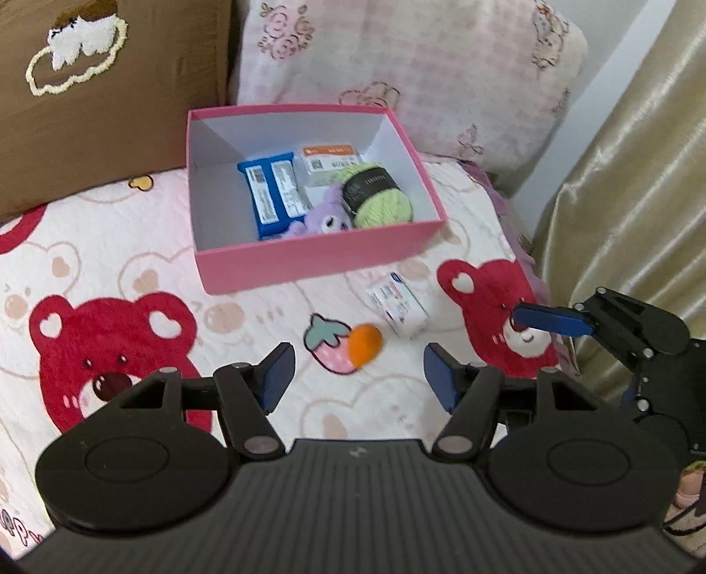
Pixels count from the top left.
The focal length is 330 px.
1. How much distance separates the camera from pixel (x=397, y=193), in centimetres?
42.3
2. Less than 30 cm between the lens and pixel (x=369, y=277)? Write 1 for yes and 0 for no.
0
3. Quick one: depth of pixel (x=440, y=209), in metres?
0.390
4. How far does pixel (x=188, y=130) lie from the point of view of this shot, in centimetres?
32.0
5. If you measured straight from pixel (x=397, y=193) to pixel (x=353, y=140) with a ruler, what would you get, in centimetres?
13.7
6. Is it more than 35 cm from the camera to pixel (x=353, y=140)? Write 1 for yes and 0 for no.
1
